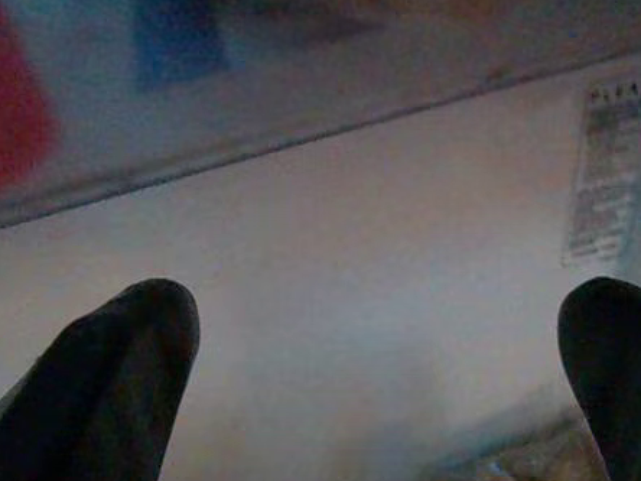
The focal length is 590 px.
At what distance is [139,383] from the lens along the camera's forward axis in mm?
78

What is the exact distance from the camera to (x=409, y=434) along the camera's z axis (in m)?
0.348

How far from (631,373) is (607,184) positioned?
0.679ft

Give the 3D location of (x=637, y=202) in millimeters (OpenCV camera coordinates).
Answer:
(148, -18, 272)

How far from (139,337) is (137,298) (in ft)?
0.038

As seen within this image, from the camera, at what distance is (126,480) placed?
0.076 meters

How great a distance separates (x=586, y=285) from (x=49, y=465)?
80 millimetres

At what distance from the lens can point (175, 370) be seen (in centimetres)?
9.5

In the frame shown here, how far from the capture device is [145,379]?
0.080m

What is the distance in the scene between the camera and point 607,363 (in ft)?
0.280

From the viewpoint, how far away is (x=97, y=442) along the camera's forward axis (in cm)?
6.7

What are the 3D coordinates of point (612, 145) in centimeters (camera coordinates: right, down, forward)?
(12.4, -4.0, 24.8)

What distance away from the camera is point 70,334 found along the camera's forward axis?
80 millimetres

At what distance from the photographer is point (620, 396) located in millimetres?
81

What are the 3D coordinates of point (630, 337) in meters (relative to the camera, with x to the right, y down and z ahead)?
(0.043, 0.013, 0.080)
